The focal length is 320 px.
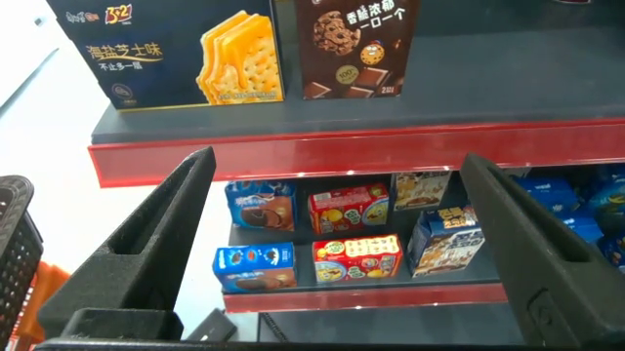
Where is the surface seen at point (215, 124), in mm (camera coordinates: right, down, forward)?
(-79, -45, 261)

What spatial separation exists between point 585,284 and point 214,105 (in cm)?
26.5

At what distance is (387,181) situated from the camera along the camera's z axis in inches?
23.69

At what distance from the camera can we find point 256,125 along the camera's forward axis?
10.23 inches

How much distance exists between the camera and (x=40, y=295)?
0.32 m

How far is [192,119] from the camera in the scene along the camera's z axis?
26.6 cm

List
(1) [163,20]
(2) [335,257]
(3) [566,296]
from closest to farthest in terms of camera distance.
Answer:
1. (3) [566,296]
2. (1) [163,20]
3. (2) [335,257]

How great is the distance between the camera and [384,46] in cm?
24.0

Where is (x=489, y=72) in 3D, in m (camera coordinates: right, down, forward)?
(0.168, -0.101, 0.301)

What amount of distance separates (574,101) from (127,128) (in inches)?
14.92

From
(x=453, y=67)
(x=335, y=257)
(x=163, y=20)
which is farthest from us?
(x=335, y=257)

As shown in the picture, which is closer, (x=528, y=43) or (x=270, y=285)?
(x=528, y=43)

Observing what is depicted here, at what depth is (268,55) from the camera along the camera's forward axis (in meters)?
0.24

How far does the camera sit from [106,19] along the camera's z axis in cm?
21.7

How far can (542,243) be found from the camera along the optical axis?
8.4 cm

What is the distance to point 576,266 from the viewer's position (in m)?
0.08

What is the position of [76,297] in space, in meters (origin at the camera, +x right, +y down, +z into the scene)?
(-0.050, 0.025, 0.067)

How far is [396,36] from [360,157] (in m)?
0.10

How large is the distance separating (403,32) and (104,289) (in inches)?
9.32

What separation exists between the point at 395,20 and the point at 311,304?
1.575 feet

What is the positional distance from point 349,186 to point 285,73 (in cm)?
33.5

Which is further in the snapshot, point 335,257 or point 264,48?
point 335,257

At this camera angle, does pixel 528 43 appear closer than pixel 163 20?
No
